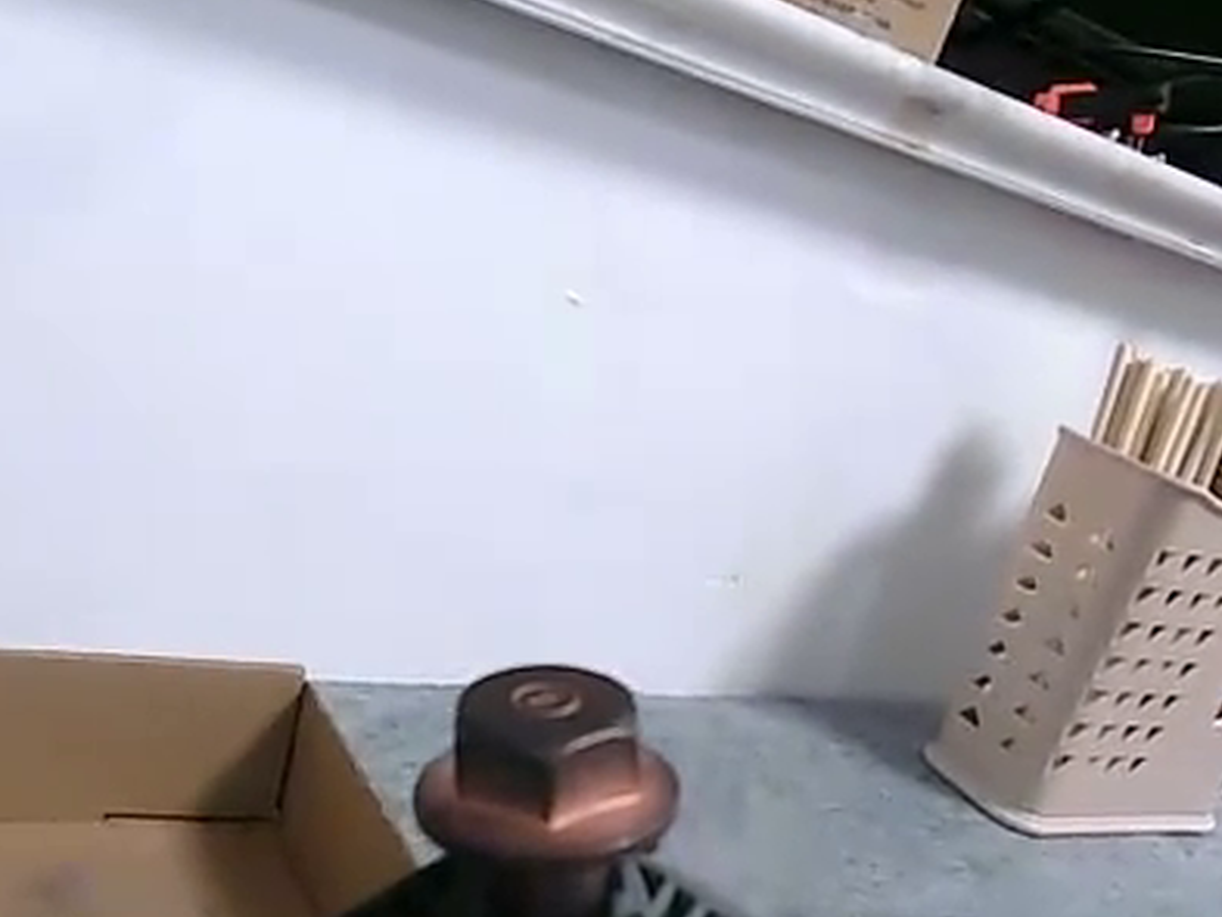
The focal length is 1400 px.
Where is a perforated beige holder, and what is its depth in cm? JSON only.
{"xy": [1152, 645], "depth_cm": 56.6}
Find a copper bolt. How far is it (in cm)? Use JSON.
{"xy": [545, 784], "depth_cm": 12.2}
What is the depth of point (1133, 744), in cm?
59.4
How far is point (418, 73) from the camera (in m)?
0.434
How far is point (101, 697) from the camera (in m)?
0.371
